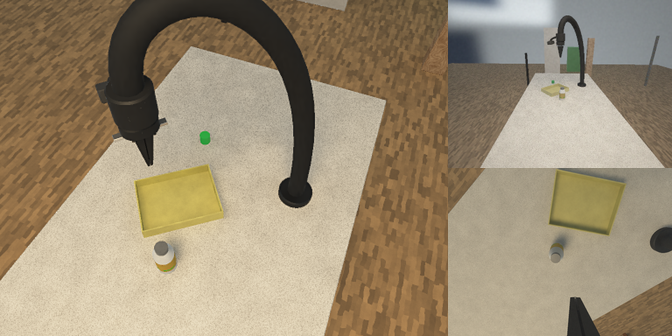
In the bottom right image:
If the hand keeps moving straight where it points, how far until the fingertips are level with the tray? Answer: 12.7 inches.
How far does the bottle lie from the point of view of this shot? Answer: 13.8 inches.
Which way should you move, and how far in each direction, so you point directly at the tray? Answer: Right 2.5 inches, up 4.6 inches.
